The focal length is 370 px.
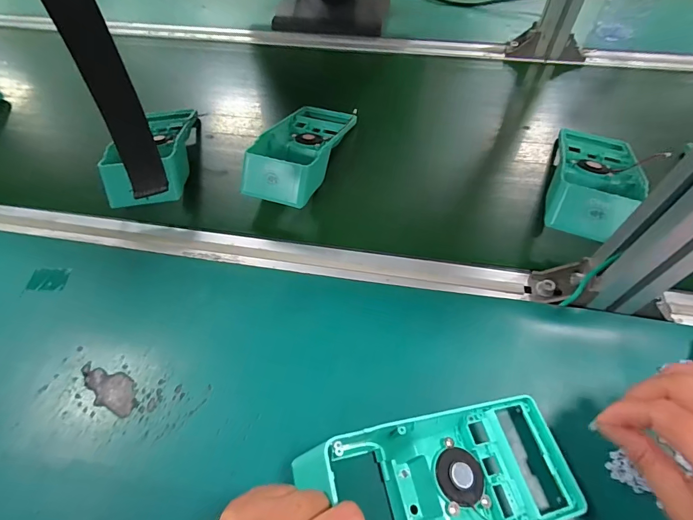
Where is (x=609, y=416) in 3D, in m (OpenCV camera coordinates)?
(0.175, 0.105, 0.248)

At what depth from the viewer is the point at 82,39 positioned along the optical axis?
208mm

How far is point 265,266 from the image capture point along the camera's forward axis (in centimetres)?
38.9

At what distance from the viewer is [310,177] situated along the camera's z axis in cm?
40.4

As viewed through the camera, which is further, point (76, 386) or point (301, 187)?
point (301, 187)

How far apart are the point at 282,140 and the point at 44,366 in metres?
0.335

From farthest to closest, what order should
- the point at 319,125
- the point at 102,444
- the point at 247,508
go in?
the point at 319,125 → the point at 102,444 → the point at 247,508

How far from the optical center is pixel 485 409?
0.281m

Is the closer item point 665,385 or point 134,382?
point 665,385

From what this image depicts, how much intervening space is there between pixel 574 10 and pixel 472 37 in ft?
0.553

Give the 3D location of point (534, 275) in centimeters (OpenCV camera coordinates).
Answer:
(18.5, 1.5, 36.5)

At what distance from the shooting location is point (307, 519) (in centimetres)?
20.0

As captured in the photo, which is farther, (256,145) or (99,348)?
(256,145)

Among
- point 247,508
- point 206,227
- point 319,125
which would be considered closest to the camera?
point 247,508

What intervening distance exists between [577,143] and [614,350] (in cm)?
26.9

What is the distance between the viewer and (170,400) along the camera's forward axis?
0.313m

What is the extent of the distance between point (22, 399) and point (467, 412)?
37.2 centimetres

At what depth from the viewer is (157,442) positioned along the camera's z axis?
297 millimetres

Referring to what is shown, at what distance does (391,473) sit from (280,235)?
0.264 meters

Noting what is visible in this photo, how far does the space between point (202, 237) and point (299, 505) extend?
29.0 centimetres

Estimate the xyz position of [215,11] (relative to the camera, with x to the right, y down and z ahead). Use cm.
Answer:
(-33.0, -62.4, 93.5)

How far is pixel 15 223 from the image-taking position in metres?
0.422

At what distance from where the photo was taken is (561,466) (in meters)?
0.267
